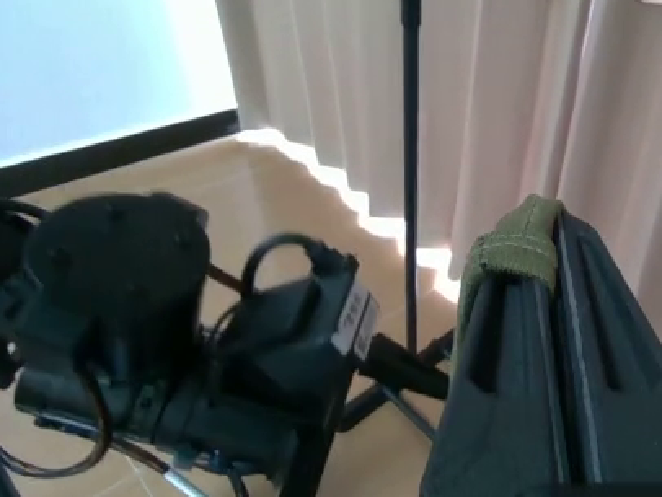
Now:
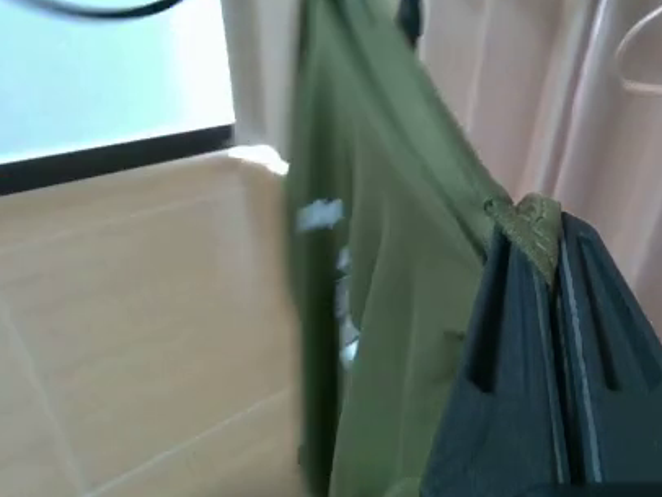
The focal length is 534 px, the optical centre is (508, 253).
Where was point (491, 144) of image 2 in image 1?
[500, 99]
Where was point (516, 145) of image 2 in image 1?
[525, 98]
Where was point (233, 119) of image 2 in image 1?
[236, 104]
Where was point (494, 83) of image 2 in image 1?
[499, 37]
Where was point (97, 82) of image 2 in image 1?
[100, 75]
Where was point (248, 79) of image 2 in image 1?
[250, 58]
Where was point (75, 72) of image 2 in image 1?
[79, 66]
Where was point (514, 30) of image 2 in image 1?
out of view
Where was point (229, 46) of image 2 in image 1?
[227, 27]
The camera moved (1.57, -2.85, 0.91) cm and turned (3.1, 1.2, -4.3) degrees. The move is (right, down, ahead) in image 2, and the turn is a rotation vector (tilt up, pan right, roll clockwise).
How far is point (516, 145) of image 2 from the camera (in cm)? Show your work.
In image 1: (525, 98)
Lens distortion: small
Without the rotation = (525, 98) rotated by (-3.1, -1.2, 4.3) degrees = (524, 130)
Disparity in y = 130 - 145 = -15 px
Pixels from centre = 130 - 253 = -123 px
Depth = (focal length · move down - pixels from centre · move ahead) / disparity = (534 · (-2.85) - (-123) · 0.91) / (-15) = (-1521.9 - (-111.93)) / (-15) = -1409.97 / (-15) = 94.0 cm
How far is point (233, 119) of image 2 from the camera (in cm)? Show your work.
In image 1: (236, 104)
Lens distortion: small
Without the rotation = (236, 104) rotated by (-3.1, -1.2, 4.3) degrees = (237, 113)
Disparity in y = 113 - 119 = -6 px, too small to triangulate
Depth ≈ 164.1 cm
